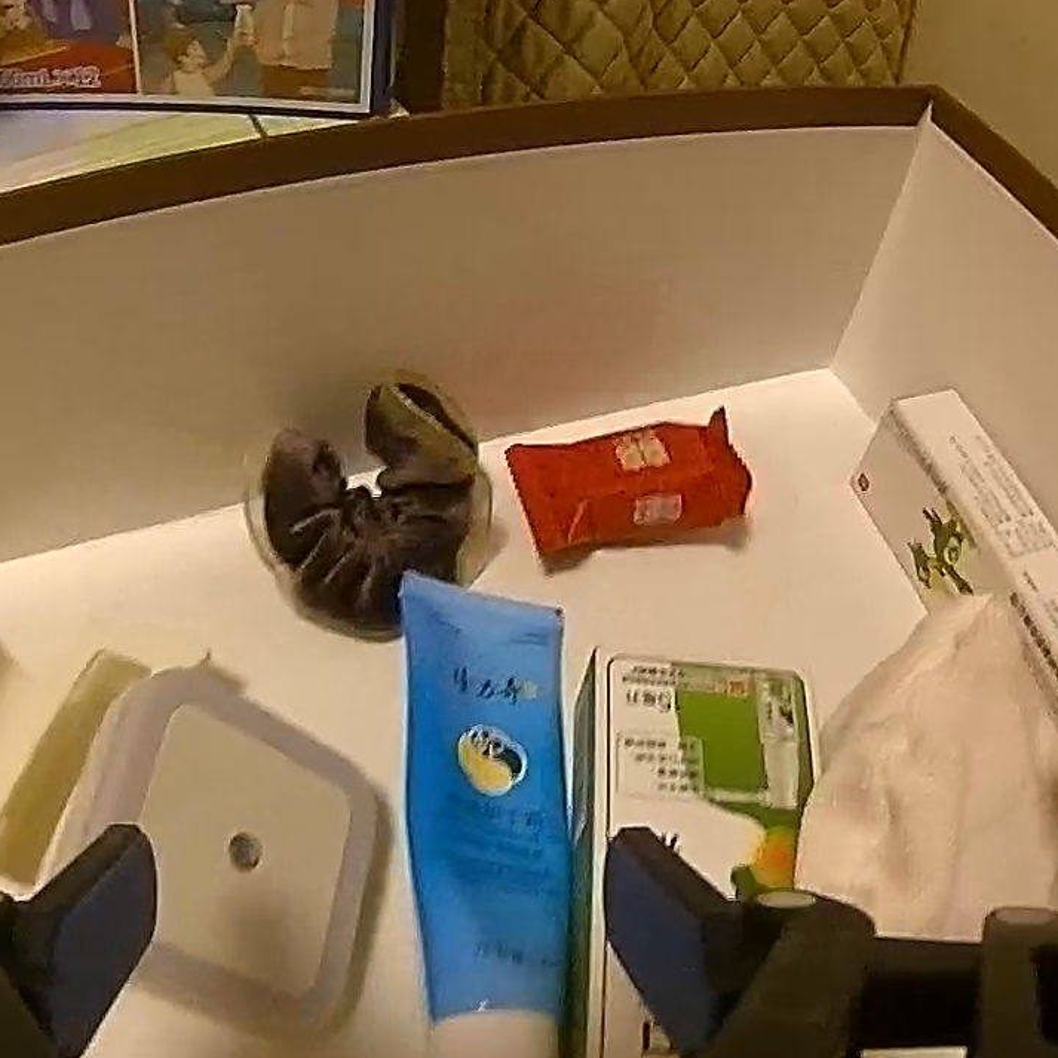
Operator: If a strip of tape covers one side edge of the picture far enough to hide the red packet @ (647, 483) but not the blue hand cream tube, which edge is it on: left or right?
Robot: right
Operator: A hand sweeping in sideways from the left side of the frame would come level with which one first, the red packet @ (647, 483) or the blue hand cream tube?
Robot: the blue hand cream tube
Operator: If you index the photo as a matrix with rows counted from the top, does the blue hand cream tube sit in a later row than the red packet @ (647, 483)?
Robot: yes
